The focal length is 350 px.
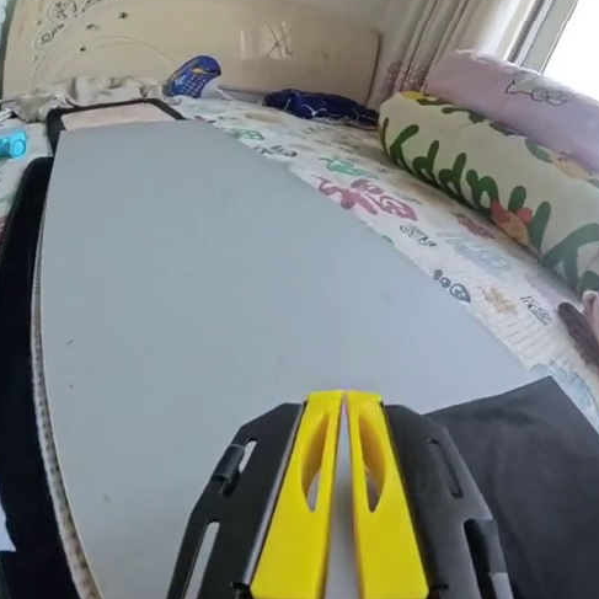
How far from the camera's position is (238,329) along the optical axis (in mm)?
376

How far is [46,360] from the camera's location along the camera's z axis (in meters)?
0.292

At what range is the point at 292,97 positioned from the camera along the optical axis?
6.485 feet

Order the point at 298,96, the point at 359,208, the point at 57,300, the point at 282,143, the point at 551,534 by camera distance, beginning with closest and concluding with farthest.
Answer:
the point at 551,534 → the point at 57,300 → the point at 359,208 → the point at 282,143 → the point at 298,96

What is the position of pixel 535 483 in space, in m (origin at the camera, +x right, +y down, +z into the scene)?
(0.246, 0.181, 0.266)

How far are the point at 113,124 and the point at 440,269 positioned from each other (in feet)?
4.089

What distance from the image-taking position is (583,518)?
9.26 inches

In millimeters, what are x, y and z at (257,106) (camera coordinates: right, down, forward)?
(-261, -1129, 1901)

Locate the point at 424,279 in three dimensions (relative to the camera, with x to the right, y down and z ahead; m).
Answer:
(0.213, -0.040, 0.575)

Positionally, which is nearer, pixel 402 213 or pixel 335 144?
pixel 402 213

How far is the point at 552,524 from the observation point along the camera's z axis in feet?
0.749

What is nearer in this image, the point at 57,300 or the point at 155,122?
the point at 57,300

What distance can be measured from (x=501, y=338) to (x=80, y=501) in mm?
584

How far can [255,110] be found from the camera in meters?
1.763

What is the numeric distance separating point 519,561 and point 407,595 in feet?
0.919

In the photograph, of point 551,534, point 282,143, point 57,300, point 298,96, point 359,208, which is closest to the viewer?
point 551,534

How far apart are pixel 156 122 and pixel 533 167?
52.69 inches

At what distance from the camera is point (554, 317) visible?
2.135 ft

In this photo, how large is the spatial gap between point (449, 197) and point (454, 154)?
17.1cm

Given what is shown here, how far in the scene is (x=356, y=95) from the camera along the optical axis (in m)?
2.504

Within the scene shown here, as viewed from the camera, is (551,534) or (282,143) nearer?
(551,534)

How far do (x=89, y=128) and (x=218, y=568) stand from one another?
1.467 meters

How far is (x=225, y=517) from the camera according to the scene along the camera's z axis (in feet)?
0.223
